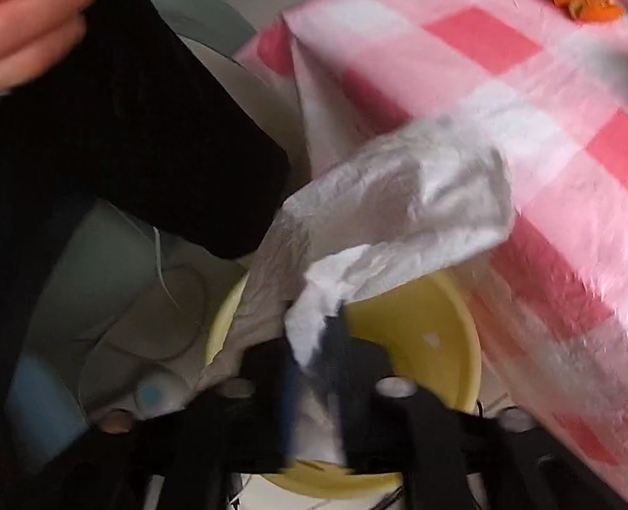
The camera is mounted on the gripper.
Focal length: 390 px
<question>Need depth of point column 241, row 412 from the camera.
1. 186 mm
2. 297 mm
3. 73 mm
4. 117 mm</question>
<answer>3</answer>
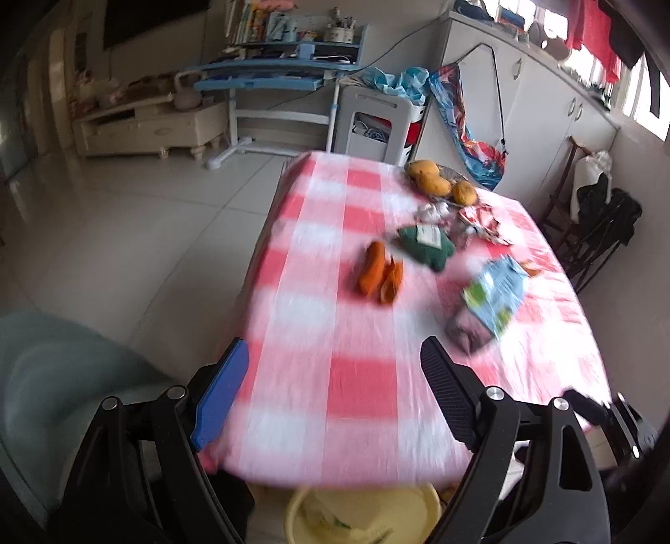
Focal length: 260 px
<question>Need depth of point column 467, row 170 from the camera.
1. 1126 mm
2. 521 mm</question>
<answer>1</answer>
